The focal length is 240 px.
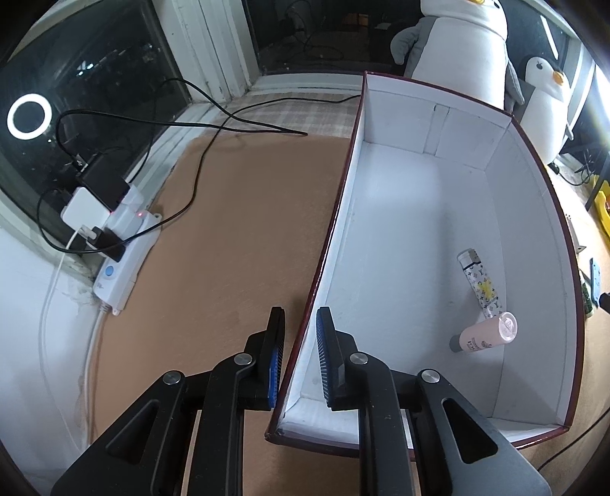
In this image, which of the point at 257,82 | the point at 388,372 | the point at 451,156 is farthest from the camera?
the point at 257,82

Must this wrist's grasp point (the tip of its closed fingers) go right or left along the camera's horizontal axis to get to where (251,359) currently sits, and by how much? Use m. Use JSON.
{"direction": "left", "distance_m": 0.018}

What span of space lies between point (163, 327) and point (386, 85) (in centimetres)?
35.1

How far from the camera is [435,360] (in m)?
0.158

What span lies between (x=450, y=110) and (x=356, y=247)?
7.93 inches

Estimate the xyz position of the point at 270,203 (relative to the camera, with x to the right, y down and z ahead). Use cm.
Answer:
(-3.3, -5.6, 25.1)

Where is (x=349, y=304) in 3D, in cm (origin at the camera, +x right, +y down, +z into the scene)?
(4.0, 4.2, 18.9)

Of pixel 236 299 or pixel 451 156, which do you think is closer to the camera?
pixel 236 299

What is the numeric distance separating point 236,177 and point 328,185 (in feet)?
0.381

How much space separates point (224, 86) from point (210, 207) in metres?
0.305

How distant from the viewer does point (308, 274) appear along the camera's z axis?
20.9cm

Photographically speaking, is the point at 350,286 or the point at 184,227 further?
the point at 184,227

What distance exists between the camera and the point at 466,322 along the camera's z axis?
0.545 ft

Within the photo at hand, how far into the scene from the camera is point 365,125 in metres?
0.257

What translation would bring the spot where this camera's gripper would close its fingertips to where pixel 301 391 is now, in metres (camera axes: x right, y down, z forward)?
(0.001, 0.073, 0.031)

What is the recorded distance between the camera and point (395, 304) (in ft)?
0.604

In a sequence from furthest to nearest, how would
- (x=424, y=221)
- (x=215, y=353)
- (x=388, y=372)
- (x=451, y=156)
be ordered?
(x=451, y=156) → (x=424, y=221) → (x=215, y=353) → (x=388, y=372)

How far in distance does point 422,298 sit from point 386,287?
3.5 cm

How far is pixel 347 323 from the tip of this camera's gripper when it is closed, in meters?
0.068

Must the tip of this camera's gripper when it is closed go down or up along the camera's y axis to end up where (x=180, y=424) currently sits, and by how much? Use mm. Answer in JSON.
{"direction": "down", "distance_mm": 16}

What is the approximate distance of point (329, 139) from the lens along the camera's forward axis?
29.1 centimetres

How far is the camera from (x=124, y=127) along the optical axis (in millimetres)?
250

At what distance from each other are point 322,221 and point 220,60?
1.280 ft

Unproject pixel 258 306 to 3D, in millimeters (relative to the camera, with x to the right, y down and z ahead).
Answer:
(-37, 46, 201)

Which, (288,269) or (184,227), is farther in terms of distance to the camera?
(184,227)

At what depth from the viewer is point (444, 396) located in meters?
0.054

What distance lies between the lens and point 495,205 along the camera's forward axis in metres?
0.212
